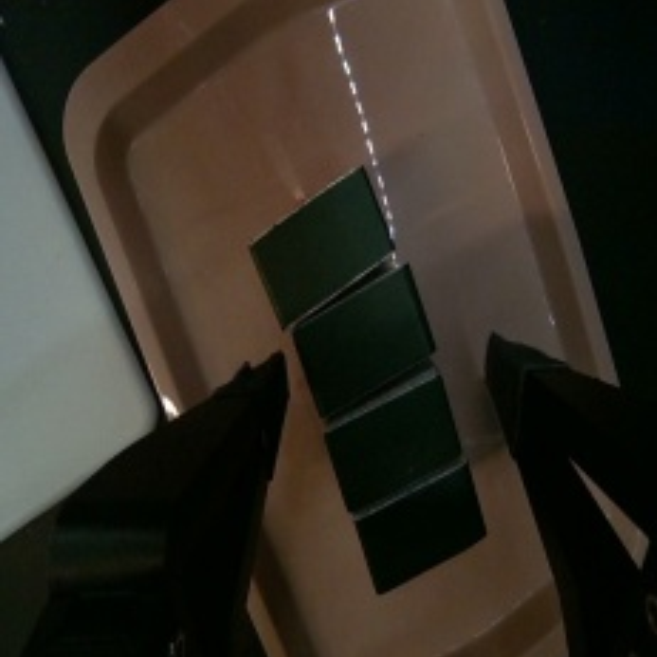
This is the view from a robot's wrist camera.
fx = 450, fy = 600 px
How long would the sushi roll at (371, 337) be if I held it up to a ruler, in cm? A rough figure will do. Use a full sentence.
The physical length of the sushi roll at (371, 337) comes to roughly 4 cm.

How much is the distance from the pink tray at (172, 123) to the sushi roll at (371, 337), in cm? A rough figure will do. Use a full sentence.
The segment joining the pink tray at (172, 123) and the sushi roll at (371, 337) has a length of 10 cm.

